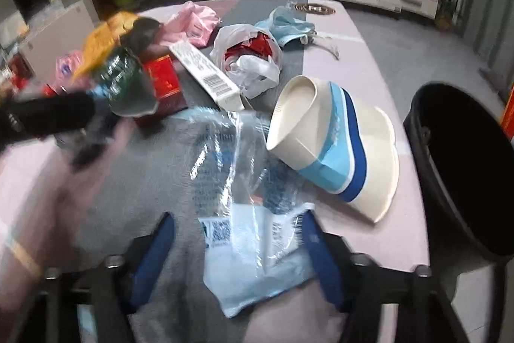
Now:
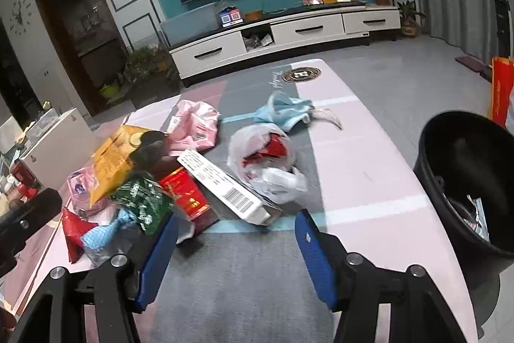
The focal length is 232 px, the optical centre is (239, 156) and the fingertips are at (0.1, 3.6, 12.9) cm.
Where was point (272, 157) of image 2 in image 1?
[255, 53]
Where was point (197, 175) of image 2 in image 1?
[183, 60]
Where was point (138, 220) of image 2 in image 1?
[109, 92]
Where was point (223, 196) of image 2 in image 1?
[203, 79]
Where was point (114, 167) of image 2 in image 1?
[101, 47]
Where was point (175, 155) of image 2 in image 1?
[165, 45]
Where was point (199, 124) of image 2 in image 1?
[197, 23]
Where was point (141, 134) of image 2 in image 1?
[135, 19]
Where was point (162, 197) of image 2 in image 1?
[135, 69]
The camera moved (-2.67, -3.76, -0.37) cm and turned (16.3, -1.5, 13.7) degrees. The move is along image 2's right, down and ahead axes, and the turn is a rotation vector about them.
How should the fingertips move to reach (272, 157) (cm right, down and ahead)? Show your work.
In image 1: (255, 53)
Lens distortion: too large to triangulate
Depth ≈ 21.5 cm
Right of the camera = (x − centre x) × depth ÷ focal length = (272 − 239) × 21.5 ÷ 232 = 3.1 cm
Down from the camera = (y − centre y) × depth ÷ focal length = (157 − 156) × 21.5 ÷ 232 = 0.1 cm
Offset = (right, down, depth) − fingertips = (3.1, 0.1, 21.5) − (0.1, 3.6, 12.9) = (3.0, -3.5, 8.6) cm
Between the fingers? no
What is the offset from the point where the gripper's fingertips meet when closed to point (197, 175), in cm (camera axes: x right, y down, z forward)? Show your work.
In image 1: (183, 60)
Lens distortion: too large to triangulate
Depth ≈ 24.0 cm
Right of the camera = (x − centre x) × depth ÷ focal length = (197 − 239) × 24.0 ÷ 232 = -4.3 cm
Down from the camera = (y − centre y) × depth ÷ focal length = (175 − 156) × 24.0 ÷ 232 = 2.0 cm
Offset = (right, down, depth) − fingertips = (-4.3, 2.0, 24.0) − (0.1, 3.6, 12.9) = (-4.4, -1.6, 11.1) cm
Between the fingers? no
